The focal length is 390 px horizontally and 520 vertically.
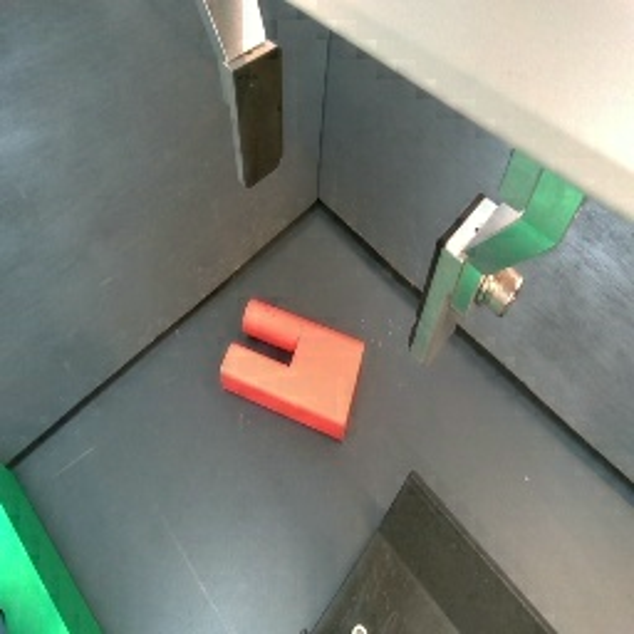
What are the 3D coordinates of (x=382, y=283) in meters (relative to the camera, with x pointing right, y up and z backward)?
(0.069, 0.026, -0.368)

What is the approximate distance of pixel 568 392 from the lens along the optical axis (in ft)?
0.967

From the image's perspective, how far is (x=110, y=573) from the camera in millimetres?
253

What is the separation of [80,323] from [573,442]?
388 mm

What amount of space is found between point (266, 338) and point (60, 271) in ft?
0.522

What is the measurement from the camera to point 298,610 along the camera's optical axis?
0.246 m

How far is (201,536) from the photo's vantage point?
264 millimetres

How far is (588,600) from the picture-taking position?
250 millimetres

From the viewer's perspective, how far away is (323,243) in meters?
0.390

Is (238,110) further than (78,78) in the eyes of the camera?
No

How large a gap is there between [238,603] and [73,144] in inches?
10.73

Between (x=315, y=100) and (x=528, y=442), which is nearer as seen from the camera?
(x=528, y=442)

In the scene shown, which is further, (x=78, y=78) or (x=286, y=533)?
(x=78, y=78)

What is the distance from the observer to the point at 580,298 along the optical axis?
0.959 feet

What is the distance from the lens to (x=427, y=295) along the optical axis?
126 mm

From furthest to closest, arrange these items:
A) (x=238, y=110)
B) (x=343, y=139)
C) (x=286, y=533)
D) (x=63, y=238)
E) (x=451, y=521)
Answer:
(x=343, y=139) → (x=63, y=238) → (x=286, y=533) → (x=451, y=521) → (x=238, y=110)

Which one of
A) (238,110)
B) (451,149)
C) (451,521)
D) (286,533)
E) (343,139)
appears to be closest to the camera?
(238,110)

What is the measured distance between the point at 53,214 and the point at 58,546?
0.176 m

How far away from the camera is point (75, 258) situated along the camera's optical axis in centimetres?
29.3

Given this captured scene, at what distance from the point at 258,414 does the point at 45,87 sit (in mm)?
238

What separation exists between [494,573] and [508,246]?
0.608ft

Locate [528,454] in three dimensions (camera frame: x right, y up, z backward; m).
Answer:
(0.168, -0.078, -0.295)

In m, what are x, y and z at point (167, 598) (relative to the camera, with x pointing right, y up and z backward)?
(-0.092, -0.134, -0.247)
